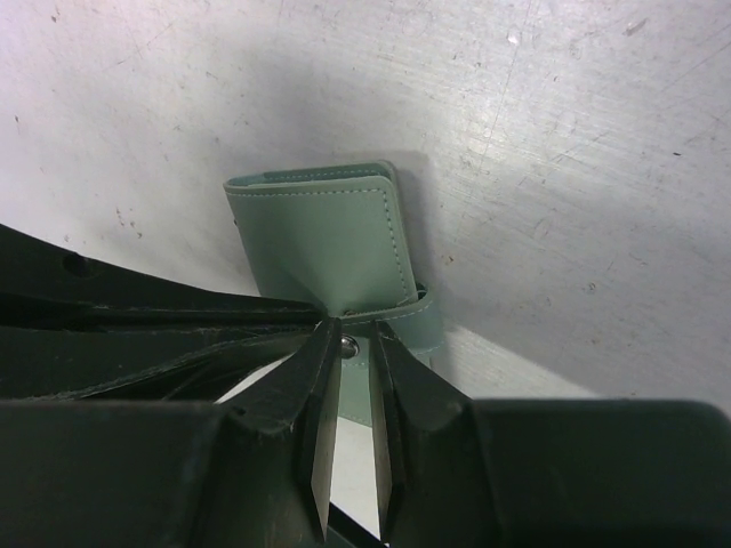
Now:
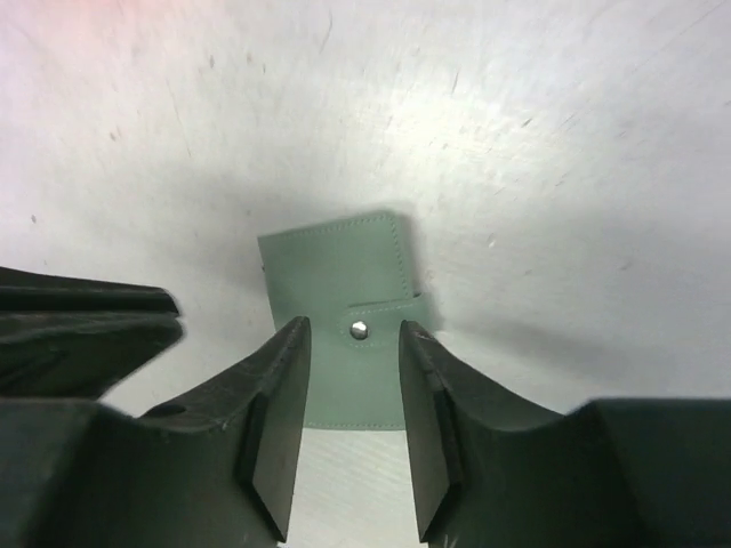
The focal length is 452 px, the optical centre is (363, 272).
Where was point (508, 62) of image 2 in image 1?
out of view
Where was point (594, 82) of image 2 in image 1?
out of view
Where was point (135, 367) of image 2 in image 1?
moved
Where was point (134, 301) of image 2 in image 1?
moved
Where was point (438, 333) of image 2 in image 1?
[451, 331]
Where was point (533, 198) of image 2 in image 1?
[616, 174]
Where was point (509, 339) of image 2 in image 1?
[545, 360]
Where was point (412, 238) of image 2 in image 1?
[422, 206]
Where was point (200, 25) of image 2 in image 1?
out of view
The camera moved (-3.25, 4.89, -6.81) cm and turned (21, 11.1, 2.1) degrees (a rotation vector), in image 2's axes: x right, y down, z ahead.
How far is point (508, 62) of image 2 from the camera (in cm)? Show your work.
Same point in image 1: out of view, so can't triangulate
Estimated depth ≈ 18.7 cm
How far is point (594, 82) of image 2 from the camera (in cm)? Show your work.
Same point in image 1: out of view, so can't triangulate
Estimated depth ≈ 17.6 cm
